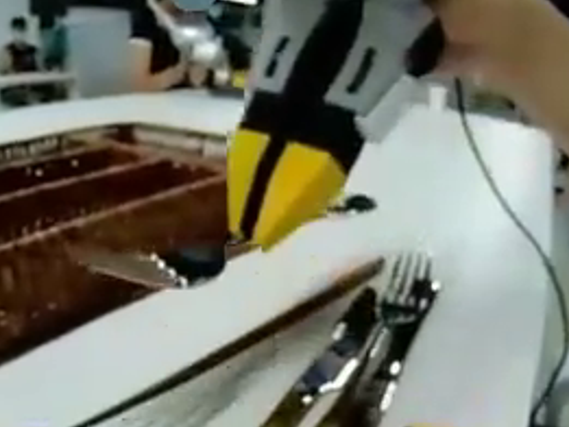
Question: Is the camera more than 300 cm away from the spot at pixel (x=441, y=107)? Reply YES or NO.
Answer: NO

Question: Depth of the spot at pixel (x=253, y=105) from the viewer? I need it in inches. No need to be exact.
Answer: 8 in

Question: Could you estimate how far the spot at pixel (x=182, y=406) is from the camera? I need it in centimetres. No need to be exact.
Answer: 17 cm

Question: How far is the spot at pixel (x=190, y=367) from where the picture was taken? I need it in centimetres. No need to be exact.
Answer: 19 cm

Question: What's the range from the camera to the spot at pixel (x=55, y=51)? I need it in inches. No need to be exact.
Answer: 126 in

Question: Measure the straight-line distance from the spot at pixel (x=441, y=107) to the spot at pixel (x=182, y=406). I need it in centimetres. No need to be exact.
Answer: 166 cm

